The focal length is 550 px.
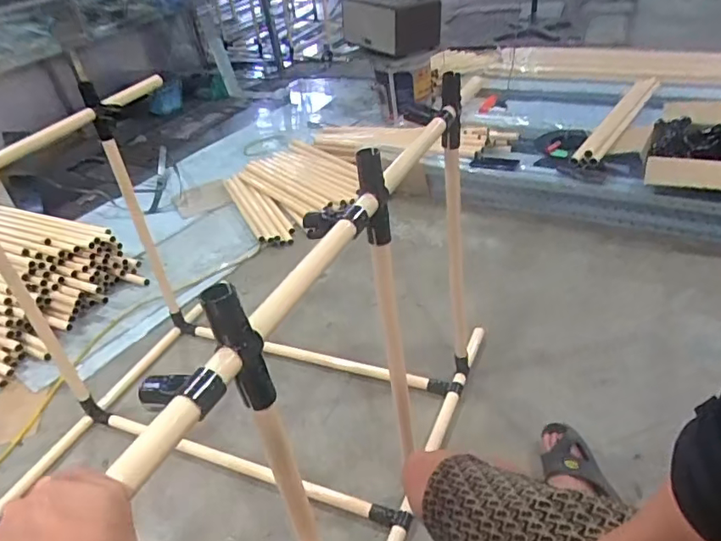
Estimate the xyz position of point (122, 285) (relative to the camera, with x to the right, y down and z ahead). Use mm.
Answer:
(-768, 48, 1791)

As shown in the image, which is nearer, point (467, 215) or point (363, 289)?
point (363, 289)

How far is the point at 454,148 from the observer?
3.290 feet

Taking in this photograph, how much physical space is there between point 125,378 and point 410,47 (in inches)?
76.96

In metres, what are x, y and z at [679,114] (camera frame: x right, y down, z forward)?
(1.062, -0.518, 1.845)

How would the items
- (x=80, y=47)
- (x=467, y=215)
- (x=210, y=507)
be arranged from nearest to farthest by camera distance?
(x=210, y=507), (x=467, y=215), (x=80, y=47)

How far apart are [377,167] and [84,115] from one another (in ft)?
2.644

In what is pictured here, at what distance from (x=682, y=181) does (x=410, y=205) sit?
0.830 m

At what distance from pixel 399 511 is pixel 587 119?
7.256 ft

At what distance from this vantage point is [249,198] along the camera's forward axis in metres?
2.097

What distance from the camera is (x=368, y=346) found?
58.89 inches

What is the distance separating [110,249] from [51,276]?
0.661 feet

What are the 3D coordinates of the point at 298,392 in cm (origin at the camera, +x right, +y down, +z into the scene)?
(-15.0, 29.4, 133.7)

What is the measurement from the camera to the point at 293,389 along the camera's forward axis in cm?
134.0

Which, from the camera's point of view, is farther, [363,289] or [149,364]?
[363,289]

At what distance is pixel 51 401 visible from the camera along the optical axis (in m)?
1.416

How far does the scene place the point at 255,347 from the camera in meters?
0.518

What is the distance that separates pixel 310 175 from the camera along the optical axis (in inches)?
87.40

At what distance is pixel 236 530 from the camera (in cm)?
108.8

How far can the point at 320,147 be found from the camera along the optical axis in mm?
2353

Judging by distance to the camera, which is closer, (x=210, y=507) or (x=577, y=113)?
(x=210, y=507)

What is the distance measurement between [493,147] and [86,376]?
1.555m

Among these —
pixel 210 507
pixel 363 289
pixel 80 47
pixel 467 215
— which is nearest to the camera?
pixel 210 507
